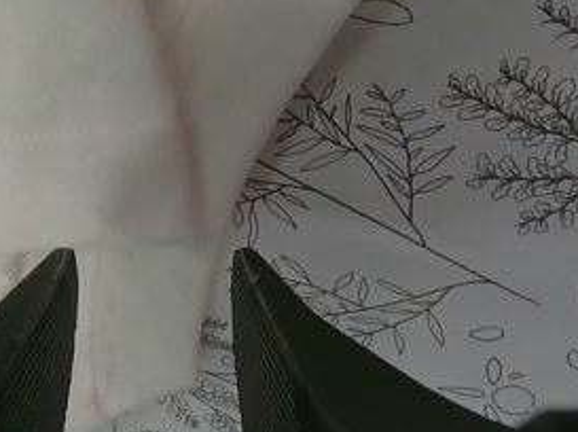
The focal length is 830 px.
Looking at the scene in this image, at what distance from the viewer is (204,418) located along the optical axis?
20.0 cm

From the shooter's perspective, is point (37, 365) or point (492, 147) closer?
point (37, 365)

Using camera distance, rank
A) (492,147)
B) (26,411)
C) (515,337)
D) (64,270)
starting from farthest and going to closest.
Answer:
(515,337) > (492,147) > (64,270) > (26,411)

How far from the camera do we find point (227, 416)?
199 mm

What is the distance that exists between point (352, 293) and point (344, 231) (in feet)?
0.048

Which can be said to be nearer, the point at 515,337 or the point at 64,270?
the point at 64,270

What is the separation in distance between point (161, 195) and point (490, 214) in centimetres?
6.3

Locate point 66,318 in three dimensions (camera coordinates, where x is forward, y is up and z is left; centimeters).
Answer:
(12.6, -1.6, 3.4)

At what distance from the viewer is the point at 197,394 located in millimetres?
197

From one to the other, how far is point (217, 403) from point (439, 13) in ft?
0.340

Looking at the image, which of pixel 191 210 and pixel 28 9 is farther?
pixel 191 210

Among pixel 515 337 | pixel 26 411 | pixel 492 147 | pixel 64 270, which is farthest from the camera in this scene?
pixel 515 337

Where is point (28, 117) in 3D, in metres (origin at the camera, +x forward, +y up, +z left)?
(0.155, 0.019, 0.050)

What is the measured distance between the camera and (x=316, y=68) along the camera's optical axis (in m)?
0.151

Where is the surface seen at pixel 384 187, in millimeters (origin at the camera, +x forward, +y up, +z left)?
(161, 6, -17)

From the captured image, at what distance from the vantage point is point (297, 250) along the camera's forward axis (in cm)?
17.2

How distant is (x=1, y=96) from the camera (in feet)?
0.497

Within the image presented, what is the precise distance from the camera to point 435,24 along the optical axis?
144 millimetres

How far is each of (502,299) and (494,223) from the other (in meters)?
0.017

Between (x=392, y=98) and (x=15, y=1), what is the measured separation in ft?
0.227

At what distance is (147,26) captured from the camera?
5.74 inches

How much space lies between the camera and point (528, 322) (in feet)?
0.567

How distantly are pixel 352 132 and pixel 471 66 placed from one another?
0.078 feet
